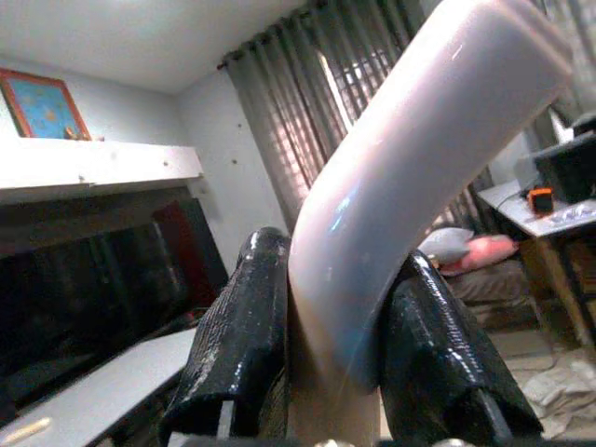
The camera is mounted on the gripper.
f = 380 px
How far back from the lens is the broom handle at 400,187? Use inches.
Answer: 2.5 inches
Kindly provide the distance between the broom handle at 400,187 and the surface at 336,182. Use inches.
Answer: 0.4 inches
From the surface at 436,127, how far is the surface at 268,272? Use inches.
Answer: 1.5 inches
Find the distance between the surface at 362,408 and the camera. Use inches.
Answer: 2.9 inches
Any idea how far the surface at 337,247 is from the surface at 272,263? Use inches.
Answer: 0.6 inches
